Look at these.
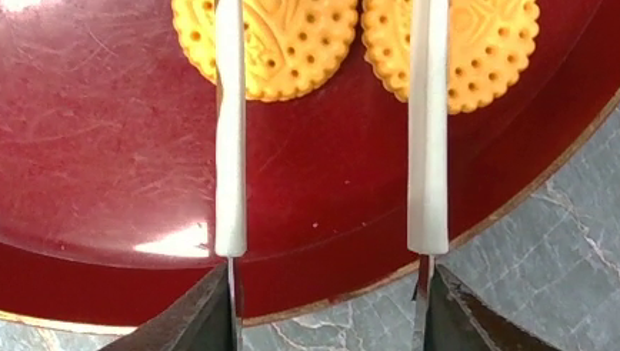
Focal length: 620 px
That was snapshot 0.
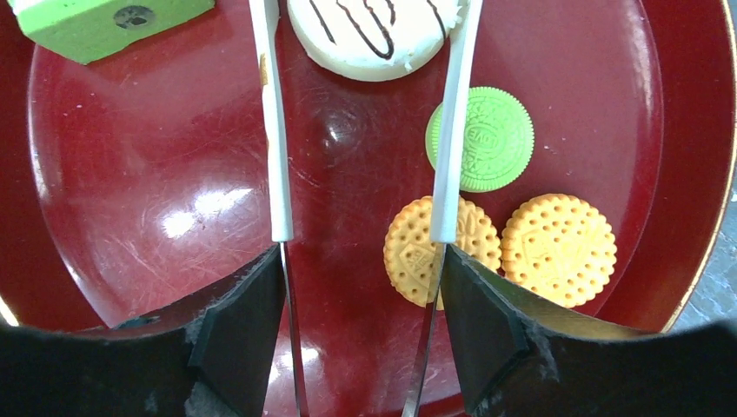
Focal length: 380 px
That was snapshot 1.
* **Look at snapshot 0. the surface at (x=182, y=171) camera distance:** 184 mm
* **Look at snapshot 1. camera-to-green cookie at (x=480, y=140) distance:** 156 mm
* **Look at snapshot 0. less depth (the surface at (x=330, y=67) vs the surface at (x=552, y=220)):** the surface at (x=330, y=67)
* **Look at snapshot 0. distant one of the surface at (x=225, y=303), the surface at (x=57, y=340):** the surface at (x=57, y=340)
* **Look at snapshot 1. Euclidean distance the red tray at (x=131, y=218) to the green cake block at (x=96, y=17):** 79 mm
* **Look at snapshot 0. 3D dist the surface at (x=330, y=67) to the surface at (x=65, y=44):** 74 mm
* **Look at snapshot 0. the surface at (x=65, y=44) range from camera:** 176 mm
